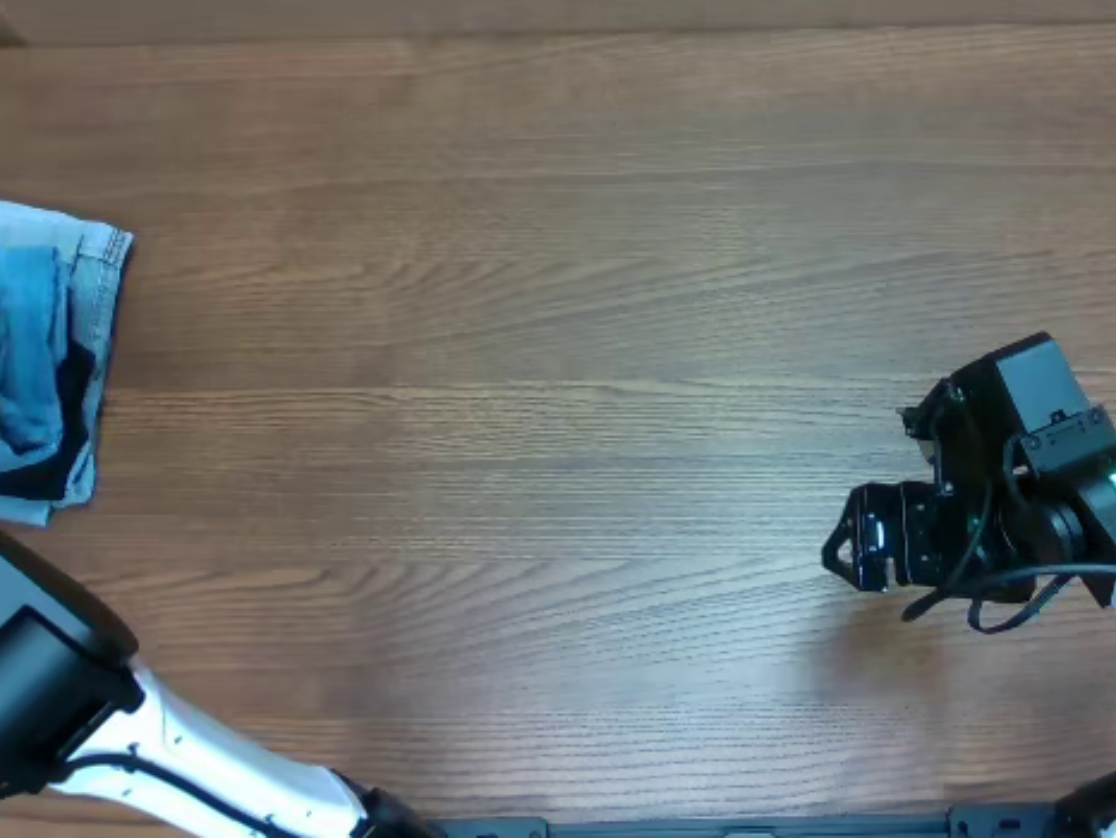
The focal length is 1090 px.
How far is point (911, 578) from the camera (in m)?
0.654
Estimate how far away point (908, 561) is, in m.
0.657
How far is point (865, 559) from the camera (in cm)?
67.2
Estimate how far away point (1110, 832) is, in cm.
66.1
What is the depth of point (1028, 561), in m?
0.623
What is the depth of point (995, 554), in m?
0.634
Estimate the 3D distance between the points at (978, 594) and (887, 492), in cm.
8.5
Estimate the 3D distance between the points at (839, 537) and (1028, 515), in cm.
19.1
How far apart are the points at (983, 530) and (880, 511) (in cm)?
7.1
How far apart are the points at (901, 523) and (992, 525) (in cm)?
5.9
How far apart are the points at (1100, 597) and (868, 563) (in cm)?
16.7
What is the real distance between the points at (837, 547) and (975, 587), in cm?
9.6
